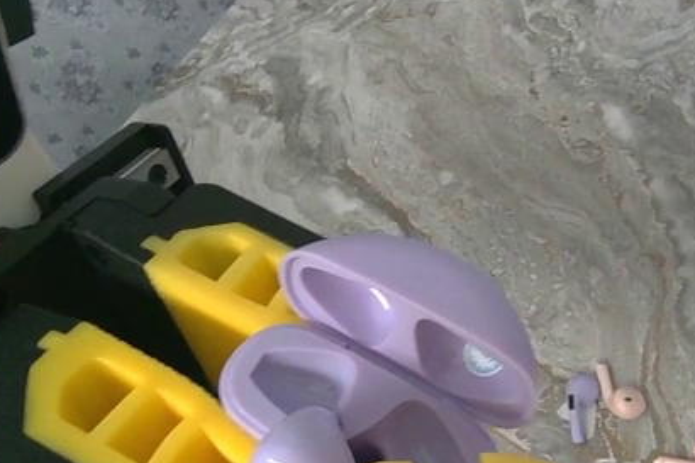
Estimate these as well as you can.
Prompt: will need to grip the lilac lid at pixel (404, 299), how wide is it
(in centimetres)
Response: A grasp on the lilac lid at pixel (404, 299) requires a jaw opening of about 2.0 centimetres.

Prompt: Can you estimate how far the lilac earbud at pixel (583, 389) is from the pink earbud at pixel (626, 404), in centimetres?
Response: The distance of the pink earbud at pixel (626, 404) from the lilac earbud at pixel (583, 389) is about 2.2 centimetres.

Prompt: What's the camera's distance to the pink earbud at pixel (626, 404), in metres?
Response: The pink earbud at pixel (626, 404) lies at roughly 0.316 metres from the camera.

